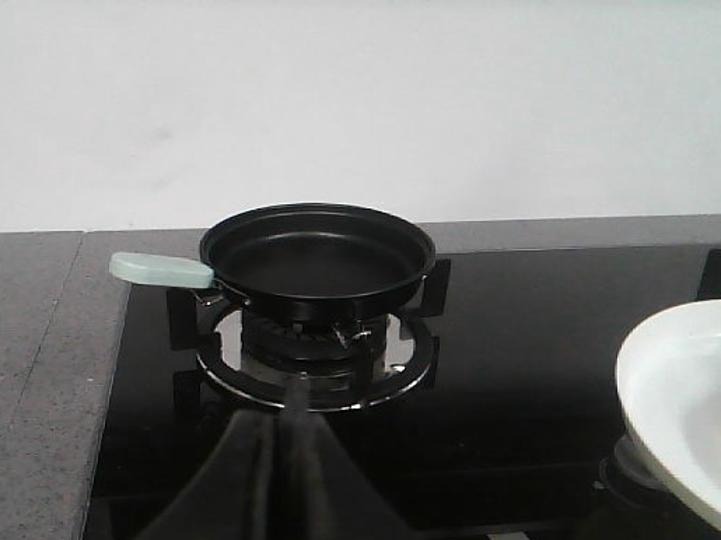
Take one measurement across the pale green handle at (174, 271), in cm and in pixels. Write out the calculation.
True size ≈ 6.4 cm
Opposite edges: (109, 266), (212, 275)
Apparent size = √((212 − 109)² + (275 − 266)²) = 103 px
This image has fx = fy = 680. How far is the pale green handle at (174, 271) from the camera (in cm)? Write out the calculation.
Depth = focal length × true size / apparent size = 680 × 6.4 / 103 = 42.3 cm
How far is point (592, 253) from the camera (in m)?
0.712
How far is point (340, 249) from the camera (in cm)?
54.8
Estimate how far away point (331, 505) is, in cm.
8.6
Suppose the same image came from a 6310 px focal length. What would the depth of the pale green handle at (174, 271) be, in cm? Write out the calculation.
Depth = focal length × true size / apparent size = 6310 × 6.4 / 103 = 392.1 cm
